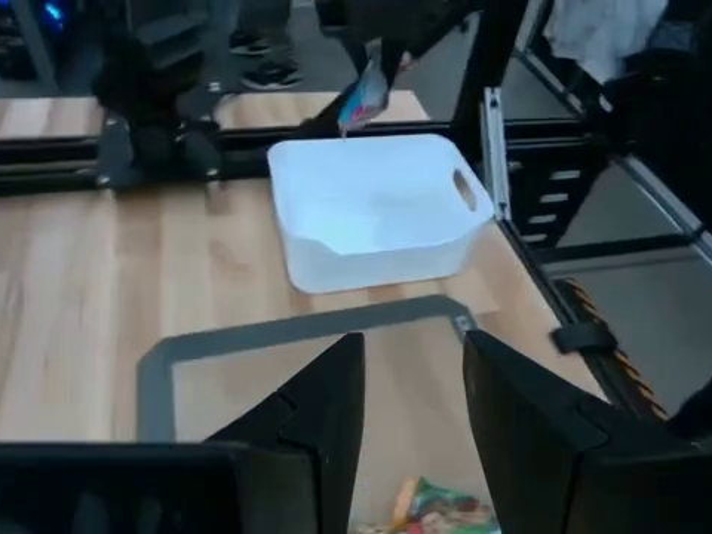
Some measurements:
Guess how far the spot at <109, 70> is from the lens. Answer in centimetres. Roughly is fine. Use a full sentence. The camera is separated from the spot at <109, 70> by 45 centimeters.
Could you estimate how far the wrapper seen at <433, 502> is from the camera, in centimetres? Roughly is fine. Use a full sentence. The picture puts the wrapper seen at <433, 502> at a depth of 32 centimeters.
Depth-wise, how much farther is the spot at <516, 208> than the spot at <138, 209>, in centimetres? Roughly is fine. Use a full sentence. Depth-wise, the spot at <516, 208> exceeds the spot at <138, 209> by 20 centimeters.
Please tell me whether the spot at <607, 215> or the spot at <146, 117> is farther from the camera. Use a full sentence. Comparing the spot at <607, 215> with the spot at <146, 117>, the object at greater depth is the spot at <607, 215>.
